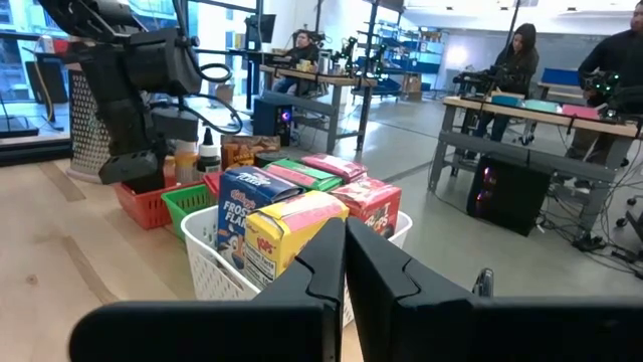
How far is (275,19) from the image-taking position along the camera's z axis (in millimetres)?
3166

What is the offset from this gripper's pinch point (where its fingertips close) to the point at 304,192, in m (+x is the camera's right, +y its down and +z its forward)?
(-0.024, -0.009, 0.173)

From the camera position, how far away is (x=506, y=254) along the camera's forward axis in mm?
1669

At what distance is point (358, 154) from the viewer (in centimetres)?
276.2

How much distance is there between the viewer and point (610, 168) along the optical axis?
1610 mm

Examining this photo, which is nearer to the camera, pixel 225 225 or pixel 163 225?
pixel 225 225

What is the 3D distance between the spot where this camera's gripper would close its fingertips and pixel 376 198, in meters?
0.174

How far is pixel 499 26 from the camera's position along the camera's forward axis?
11.265ft

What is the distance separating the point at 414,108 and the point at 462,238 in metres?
2.615

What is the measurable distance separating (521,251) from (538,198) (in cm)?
33.5

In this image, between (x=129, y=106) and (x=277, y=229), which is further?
(x=129, y=106)

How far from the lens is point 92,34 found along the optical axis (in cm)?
35.5

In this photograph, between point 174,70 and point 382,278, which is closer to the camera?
point 382,278

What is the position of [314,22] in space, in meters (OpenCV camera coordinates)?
(-0.061, -1.581, 3.223)

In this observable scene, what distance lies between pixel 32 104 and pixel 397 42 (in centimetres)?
386.6

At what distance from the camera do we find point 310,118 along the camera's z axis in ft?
9.338

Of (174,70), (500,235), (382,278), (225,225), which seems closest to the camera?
(382,278)

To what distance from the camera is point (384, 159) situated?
2.764 m

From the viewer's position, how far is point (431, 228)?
1.846 metres

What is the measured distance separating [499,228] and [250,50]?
8.902 ft

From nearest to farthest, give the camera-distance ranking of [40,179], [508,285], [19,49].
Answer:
[40,179]
[508,285]
[19,49]

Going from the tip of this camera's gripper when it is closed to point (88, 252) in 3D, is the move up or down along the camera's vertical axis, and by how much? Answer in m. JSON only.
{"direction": "down", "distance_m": 0.062}

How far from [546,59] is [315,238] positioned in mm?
4325

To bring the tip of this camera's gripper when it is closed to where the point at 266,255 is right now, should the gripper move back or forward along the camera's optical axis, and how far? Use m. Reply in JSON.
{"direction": "forward", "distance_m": 0.113}

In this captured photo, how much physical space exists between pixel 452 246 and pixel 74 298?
5.479ft

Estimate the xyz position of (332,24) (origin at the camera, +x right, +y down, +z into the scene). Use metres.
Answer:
(0.110, -1.579, 3.261)

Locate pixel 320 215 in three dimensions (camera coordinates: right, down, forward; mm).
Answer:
(0, 25, 239)
